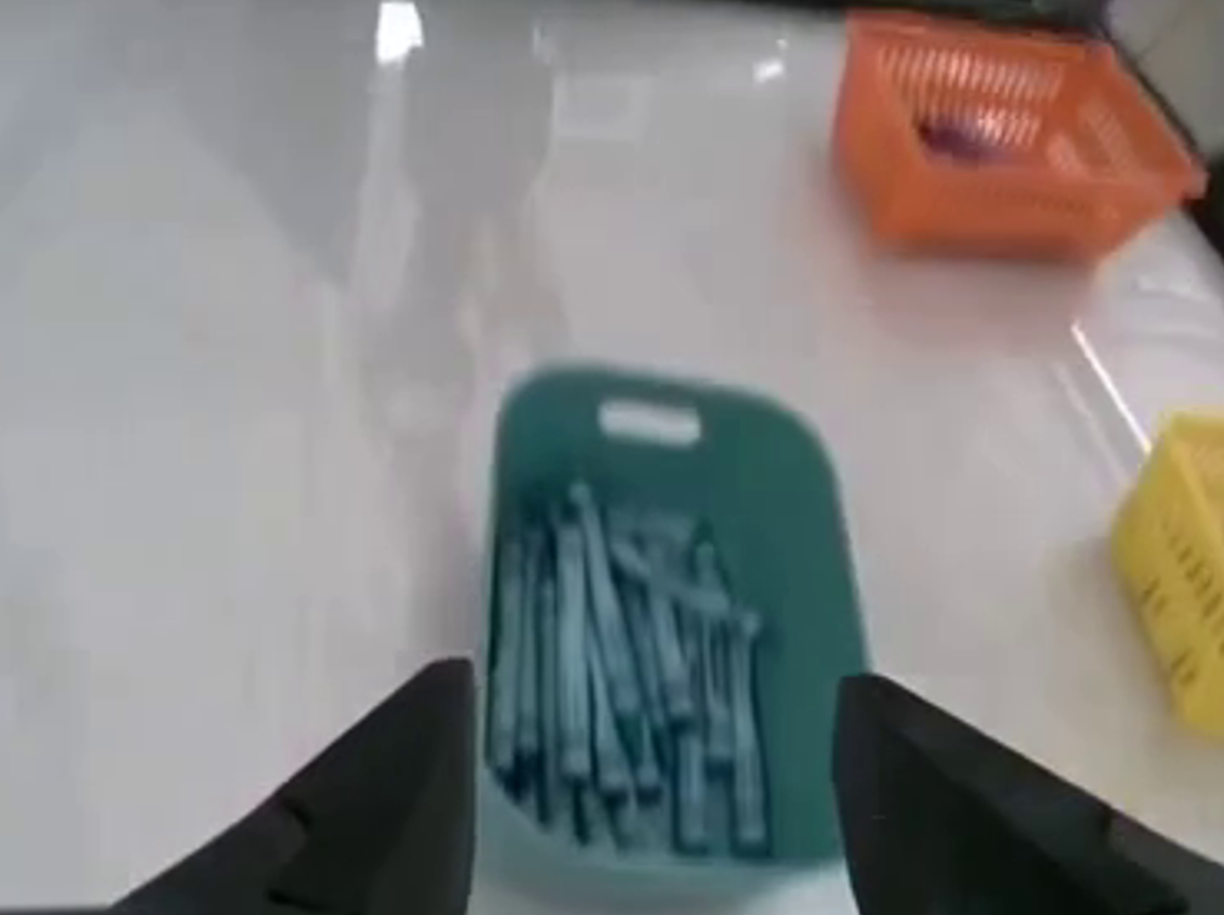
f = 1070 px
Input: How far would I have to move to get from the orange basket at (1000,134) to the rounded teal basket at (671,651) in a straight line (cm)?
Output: 40.2
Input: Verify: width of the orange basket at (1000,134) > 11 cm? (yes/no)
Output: yes
